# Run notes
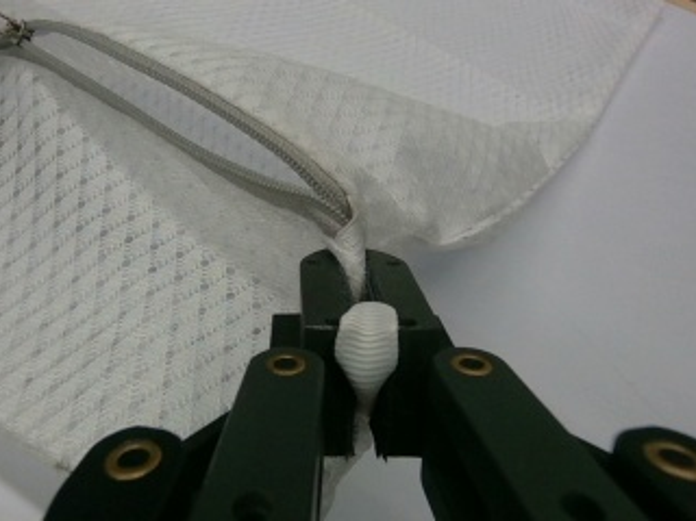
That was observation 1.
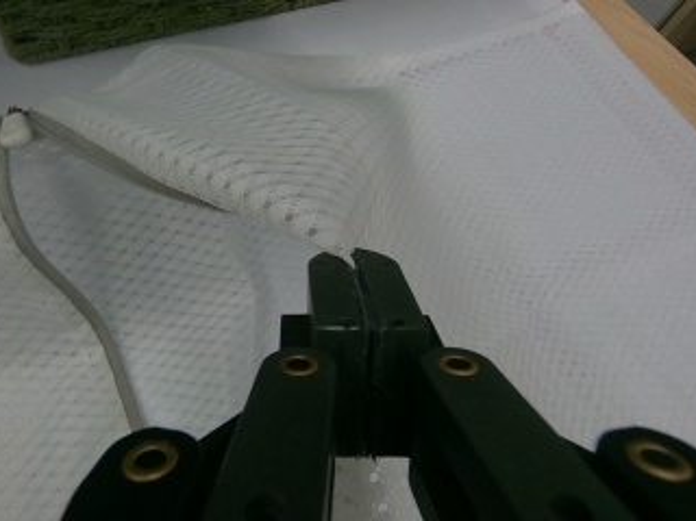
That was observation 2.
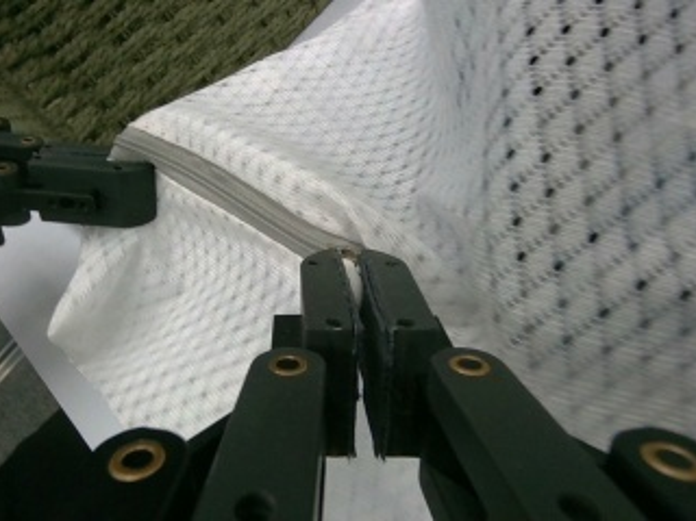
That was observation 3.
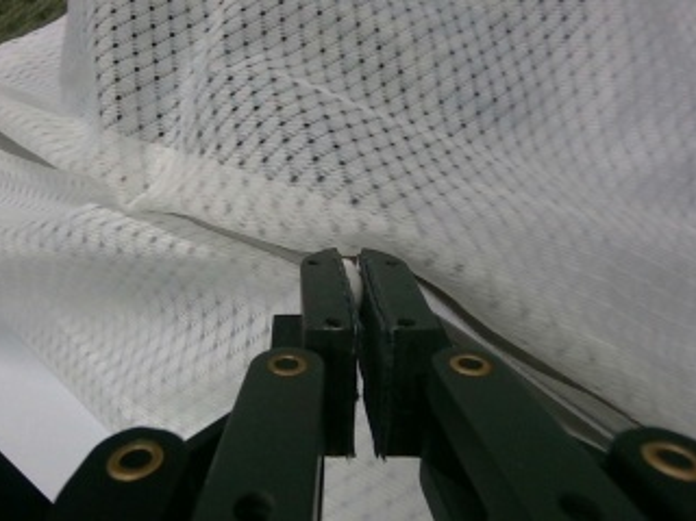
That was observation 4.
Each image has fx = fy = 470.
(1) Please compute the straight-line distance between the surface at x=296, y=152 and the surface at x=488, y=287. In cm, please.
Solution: About 6.8cm, straight-line.
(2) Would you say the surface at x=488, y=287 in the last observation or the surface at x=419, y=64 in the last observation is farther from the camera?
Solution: The surface at x=419, y=64 in the last observation lies farther out.
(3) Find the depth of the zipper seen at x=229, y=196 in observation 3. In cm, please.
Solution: I'd estimate 14.9cm.
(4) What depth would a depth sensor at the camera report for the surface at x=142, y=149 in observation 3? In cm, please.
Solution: The depth is 15.8cm.
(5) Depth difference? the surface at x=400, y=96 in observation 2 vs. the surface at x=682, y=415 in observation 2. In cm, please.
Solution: Something like 6.6cm.
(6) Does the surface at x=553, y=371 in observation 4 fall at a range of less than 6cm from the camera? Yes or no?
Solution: no
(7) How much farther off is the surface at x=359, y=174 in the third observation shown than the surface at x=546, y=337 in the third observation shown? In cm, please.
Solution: 2.3cm more distance.
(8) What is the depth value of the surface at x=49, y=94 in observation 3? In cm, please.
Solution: Its depth is about 21.6cm.
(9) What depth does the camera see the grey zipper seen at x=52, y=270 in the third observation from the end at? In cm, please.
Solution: The grey zipper seen at x=52, y=270 in the third observation from the end sits about 20.2cm away.
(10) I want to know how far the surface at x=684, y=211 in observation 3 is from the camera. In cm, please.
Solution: That's 11.3cm.
